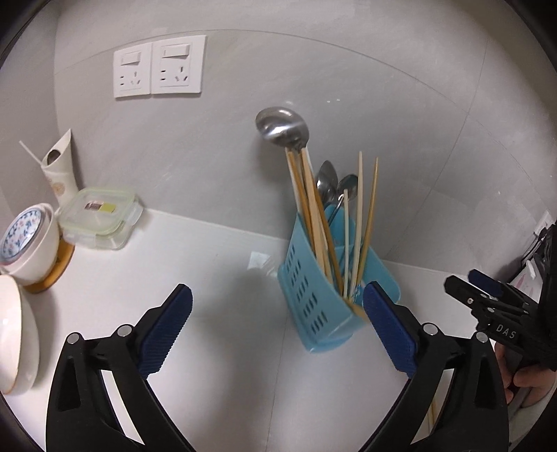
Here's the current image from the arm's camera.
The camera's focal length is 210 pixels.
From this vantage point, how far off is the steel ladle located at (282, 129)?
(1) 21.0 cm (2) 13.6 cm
1
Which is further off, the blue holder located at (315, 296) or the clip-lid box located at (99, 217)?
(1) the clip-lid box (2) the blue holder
1
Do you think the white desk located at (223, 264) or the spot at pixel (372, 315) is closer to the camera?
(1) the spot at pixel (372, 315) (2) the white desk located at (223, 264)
1
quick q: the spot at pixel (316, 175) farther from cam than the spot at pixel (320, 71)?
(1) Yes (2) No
1
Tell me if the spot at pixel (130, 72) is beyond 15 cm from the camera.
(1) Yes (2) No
1
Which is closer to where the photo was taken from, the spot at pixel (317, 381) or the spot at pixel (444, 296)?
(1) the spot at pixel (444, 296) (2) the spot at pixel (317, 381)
2
